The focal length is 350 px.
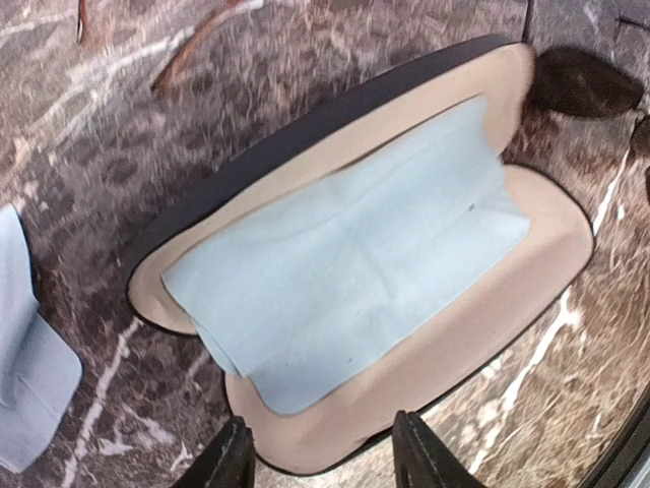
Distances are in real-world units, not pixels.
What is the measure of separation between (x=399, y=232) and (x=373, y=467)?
102 millimetres

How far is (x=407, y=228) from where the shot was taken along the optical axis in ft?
0.393

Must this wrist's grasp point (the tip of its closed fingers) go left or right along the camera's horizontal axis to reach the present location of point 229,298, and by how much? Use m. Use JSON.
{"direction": "left", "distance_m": 0.030}

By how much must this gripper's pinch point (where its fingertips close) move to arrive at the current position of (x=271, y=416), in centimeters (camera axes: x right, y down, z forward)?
(-1.8, 0.5, 1.9)

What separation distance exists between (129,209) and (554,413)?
0.229 m

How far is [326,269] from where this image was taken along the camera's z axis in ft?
0.380

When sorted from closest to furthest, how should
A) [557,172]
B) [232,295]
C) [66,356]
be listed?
[232,295], [66,356], [557,172]

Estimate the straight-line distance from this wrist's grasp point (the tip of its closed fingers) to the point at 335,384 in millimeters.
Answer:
24

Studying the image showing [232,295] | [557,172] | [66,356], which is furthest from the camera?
[557,172]

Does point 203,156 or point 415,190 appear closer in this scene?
point 415,190

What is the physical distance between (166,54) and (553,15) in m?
0.248

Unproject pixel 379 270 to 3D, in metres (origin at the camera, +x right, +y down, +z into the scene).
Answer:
(0.022, 0.009, 0.119)

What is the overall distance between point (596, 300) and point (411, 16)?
0.183 m

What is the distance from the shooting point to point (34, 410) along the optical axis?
0.406 ft

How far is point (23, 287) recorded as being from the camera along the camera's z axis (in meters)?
0.123

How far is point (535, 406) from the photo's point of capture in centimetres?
13.6

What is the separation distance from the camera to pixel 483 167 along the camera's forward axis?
12.3 cm

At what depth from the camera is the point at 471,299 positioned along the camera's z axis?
4.60 inches

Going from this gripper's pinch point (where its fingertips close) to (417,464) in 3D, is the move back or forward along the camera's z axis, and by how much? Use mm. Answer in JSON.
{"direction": "back", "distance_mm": 27}

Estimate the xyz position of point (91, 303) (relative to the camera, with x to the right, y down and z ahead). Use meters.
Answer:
(-0.101, 0.026, 0.134)

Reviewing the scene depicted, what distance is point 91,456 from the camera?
12.5 centimetres

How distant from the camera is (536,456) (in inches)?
5.23

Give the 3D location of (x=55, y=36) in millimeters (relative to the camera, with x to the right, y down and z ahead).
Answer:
(-165, -132, 149)

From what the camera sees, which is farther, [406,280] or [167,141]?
[167,141]

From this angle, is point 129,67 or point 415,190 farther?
point 129,67

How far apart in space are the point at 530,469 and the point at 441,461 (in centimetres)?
12.7

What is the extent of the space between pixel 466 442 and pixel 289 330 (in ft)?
0.333
